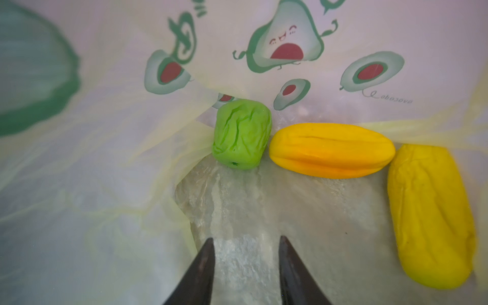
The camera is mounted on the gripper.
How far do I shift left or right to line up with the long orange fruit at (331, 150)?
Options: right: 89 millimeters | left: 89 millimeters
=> right: 89 millimeters
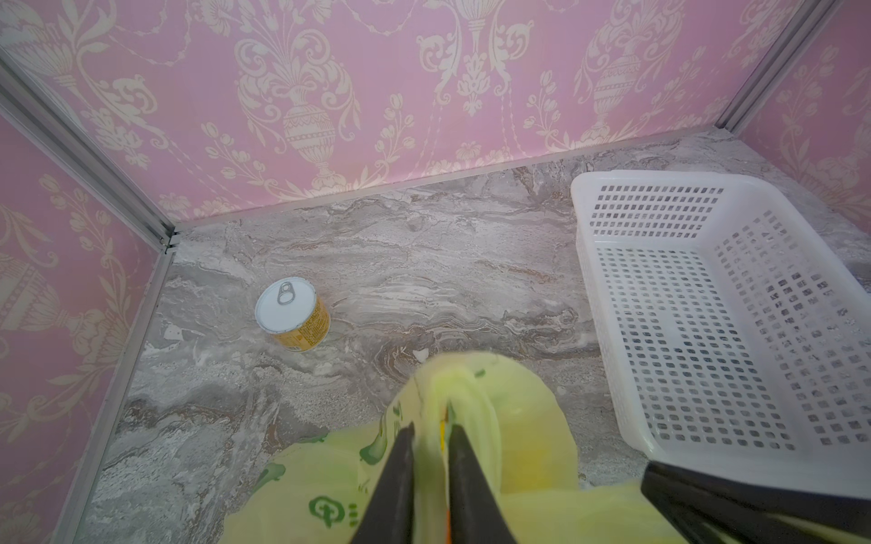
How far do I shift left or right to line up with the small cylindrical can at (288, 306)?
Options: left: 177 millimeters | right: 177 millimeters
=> left: 177 millimeters
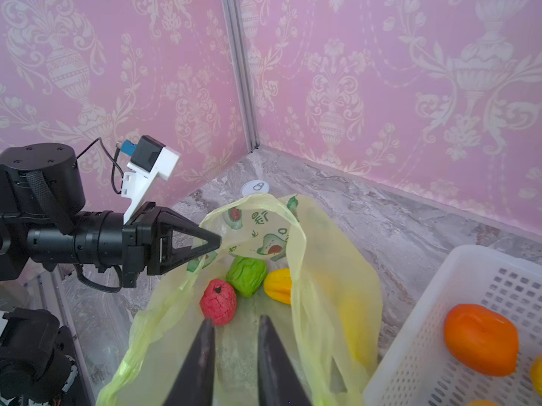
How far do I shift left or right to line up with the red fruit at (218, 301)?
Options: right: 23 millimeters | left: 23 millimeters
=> left: 23 millimeters
